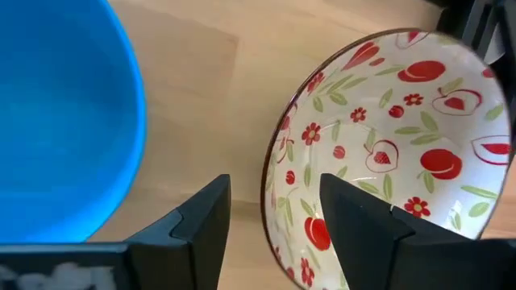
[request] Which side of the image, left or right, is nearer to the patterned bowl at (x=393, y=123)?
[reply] Right.
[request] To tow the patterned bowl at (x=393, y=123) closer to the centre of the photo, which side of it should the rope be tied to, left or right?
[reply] Left.
